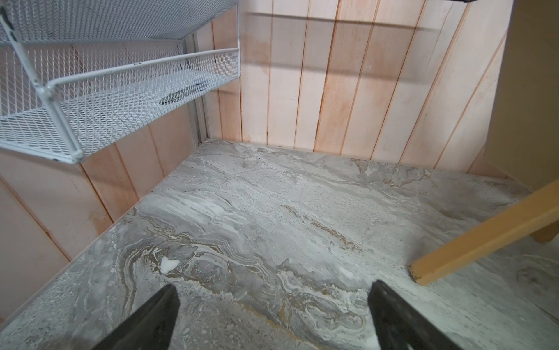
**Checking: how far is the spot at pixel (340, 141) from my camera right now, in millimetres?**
approximately 454 mm

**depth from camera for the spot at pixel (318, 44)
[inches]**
approximately 14.4 in

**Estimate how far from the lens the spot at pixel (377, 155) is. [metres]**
approximately 0.460 m

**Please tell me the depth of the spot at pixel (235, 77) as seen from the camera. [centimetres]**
approximately 36.0 cm

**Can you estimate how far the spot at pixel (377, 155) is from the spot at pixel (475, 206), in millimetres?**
approximately 190 mm

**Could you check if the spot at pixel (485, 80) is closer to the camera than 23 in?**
yes

